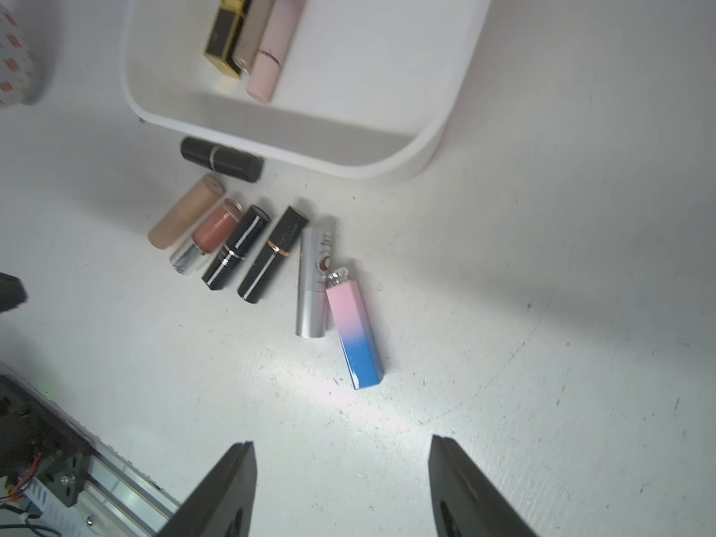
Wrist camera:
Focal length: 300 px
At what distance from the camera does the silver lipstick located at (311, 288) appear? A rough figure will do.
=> 22 centimeters.
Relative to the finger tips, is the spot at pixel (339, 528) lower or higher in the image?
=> In the image, the spot at pixel (339, 528) appears lower than the finger tips.
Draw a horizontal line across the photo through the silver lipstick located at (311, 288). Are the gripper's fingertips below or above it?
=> The gripper's fingertips appear below the silver lipstick located at (311, 288) in the photo.
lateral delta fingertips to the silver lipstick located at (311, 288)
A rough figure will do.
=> 1 centimeter left, roughly.
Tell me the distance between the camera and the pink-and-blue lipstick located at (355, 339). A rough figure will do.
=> Roughly 21 centimeters.
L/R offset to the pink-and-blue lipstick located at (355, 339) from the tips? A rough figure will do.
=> 2 centimeters right, more or less.
